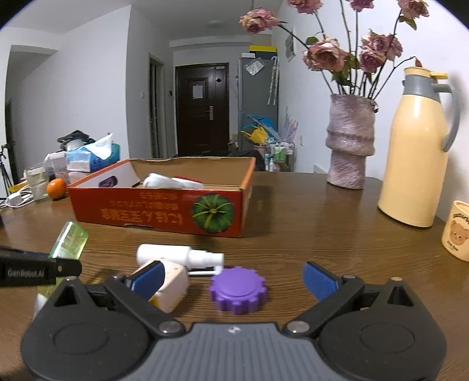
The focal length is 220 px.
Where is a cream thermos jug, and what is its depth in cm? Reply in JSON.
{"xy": [416, 158], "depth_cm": 28.2}
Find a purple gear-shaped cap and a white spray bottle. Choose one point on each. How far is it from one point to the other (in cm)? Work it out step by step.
Purple gear-shaped cap: at (238, 290), depth ≈ 19.1 cm
White spray bottle: at (179, 256), depth ≈ 22.3 cm
Gap across the image ≈ 6.7 cm
Depth gap = 22.3 - 19.1 = 3.2 cm
Straight-line distance = sqrt(gap across the image^2 + depth gap^2) = sqrt(6.7^2 + 3.2^2) = 7.4 cm
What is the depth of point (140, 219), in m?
0.31
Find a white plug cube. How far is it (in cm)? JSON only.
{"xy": [171, 286], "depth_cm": 17.9}
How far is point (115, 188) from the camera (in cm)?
29.5
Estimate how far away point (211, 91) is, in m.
4.14
